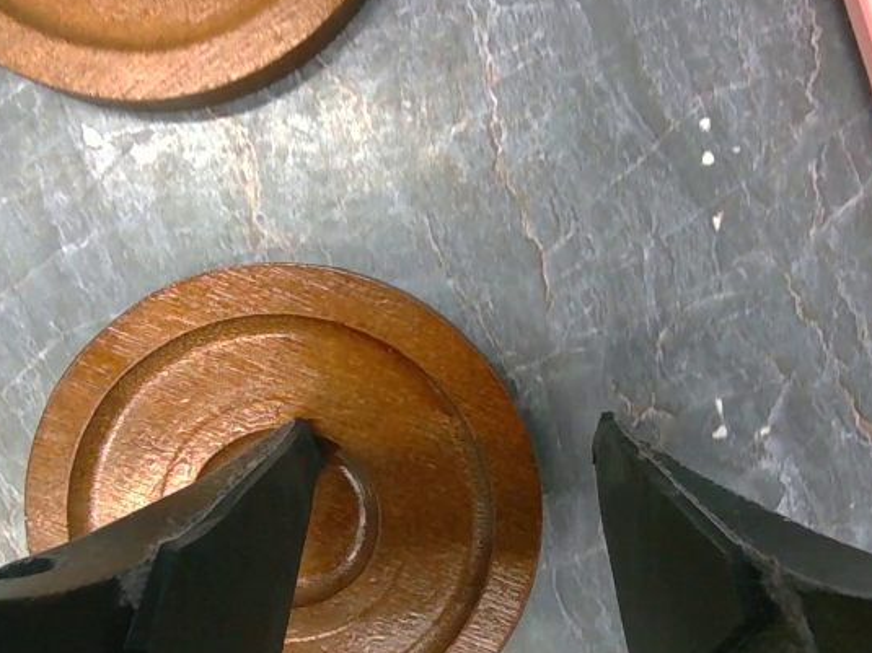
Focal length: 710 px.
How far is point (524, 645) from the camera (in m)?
0.165
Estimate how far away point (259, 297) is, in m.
0.143
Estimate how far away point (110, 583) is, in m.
0.065
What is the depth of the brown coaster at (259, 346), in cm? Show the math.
Actual size ≈ 10.6 cm
Opposite edges: (106, 329), (501, 646)
Size in pixels = √((501 - 106)² + (646 - 329)²) = 506 px
Distance = focal length · actual size / size in pixels = 710 · 10.6 / 506 = 14.9 cm
